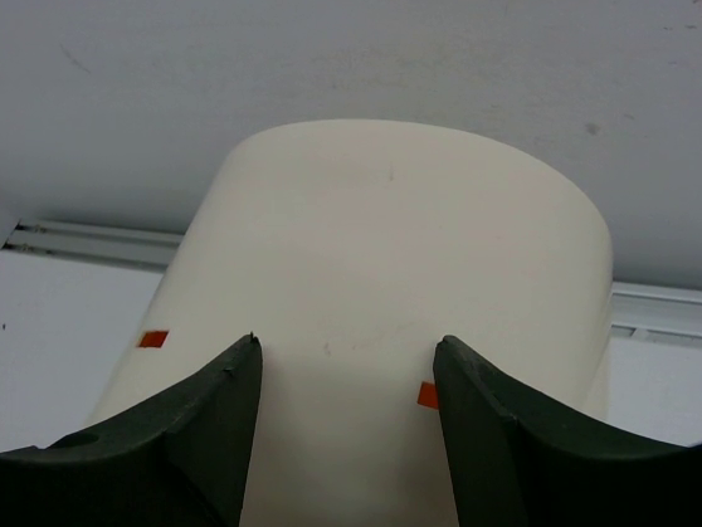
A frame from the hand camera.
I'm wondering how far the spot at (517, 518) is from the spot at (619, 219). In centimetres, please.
About 35.3 centimetres apart.

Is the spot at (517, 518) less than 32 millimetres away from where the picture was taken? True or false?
false

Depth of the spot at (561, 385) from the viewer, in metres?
0.158 metres.

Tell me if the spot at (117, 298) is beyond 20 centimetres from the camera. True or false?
true

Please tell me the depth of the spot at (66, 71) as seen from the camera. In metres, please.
The camera is 0.414 metres from the spot at (66, 71).

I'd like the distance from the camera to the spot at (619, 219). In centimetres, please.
It's roughly 37.1 centimetres from the lens.

